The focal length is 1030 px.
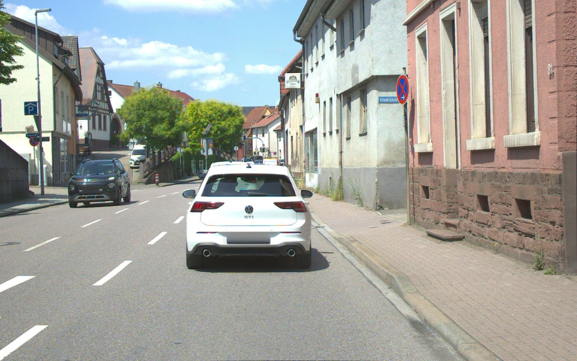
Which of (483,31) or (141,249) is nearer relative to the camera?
(483,31)

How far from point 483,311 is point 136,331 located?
10.6 feet

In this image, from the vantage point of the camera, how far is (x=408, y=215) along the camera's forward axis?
23.8 metres

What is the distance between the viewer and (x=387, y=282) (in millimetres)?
12820

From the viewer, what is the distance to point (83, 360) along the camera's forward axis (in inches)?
311

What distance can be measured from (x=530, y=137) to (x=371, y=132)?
15901mm

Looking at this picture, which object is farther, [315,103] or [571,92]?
[315,103]

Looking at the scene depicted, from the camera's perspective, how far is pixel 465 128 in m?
17.2

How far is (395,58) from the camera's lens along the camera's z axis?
25.3 m

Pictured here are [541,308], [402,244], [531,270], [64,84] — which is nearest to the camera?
[541,308]

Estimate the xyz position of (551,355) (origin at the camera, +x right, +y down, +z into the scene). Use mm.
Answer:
(1922, 1286, 7486)

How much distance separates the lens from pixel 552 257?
467 inches

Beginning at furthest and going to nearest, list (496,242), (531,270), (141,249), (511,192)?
(141,249)
(496,242)
(511,192)
(531,270)

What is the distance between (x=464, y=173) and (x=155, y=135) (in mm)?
62447

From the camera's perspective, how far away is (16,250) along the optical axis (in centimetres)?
1770

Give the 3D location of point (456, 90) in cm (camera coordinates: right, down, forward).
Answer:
(283, -143, 1718)

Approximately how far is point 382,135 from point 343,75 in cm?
924

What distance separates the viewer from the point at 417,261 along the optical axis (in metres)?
13.7

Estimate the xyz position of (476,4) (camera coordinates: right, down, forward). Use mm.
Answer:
(2814, -2539, 15234)

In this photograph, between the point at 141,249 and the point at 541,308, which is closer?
the point at 541,308

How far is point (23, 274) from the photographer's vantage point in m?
13.7

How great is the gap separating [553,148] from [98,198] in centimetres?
2529

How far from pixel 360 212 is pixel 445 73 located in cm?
842
